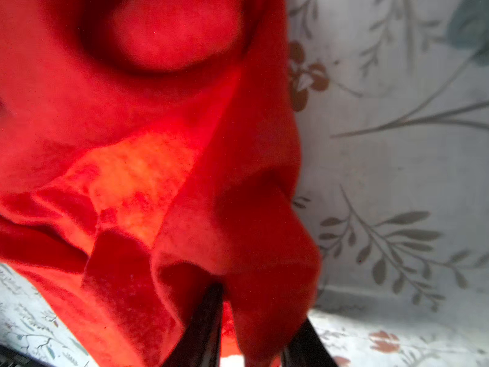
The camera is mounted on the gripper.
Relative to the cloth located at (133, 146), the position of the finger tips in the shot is lower.
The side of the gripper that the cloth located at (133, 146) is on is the left.
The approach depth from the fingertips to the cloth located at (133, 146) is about 11 mm.
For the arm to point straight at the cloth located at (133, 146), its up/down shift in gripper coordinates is 64 mm up.
